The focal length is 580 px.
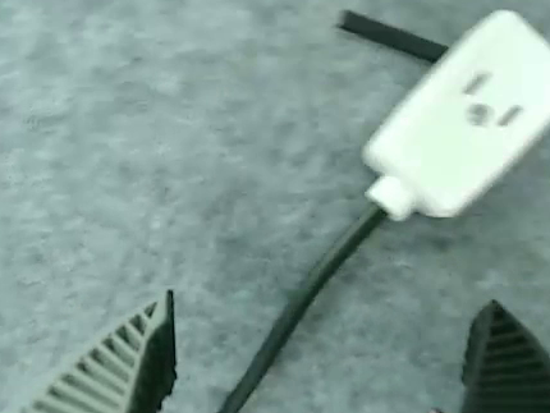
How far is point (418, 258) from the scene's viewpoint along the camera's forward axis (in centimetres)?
18.4

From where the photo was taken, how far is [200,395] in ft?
0.608

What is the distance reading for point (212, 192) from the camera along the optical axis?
17.8 centimetres

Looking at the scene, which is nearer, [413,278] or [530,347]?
[530,347]

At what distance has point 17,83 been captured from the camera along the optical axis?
0.553ft

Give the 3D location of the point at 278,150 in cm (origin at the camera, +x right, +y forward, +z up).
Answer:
(0.1, 17.9, 1.7)

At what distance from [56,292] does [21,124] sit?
0.170 feet

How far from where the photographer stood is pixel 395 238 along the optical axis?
0.602 ft

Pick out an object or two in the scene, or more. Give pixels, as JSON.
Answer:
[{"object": "black cable", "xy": [275, 348]}]

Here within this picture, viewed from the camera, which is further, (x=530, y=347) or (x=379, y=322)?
(x=379, y=322)

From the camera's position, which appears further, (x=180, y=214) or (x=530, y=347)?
(x=180, y=214)

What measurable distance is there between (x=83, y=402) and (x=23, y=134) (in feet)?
0.346

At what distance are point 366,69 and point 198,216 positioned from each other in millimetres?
68

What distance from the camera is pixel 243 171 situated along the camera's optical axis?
17.8cm

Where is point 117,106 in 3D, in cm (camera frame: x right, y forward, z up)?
(-4.8, 17.3, 3.0)

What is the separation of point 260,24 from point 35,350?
0.121m

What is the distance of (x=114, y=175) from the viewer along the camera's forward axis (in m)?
0.174

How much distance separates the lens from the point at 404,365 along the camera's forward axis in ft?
0.614
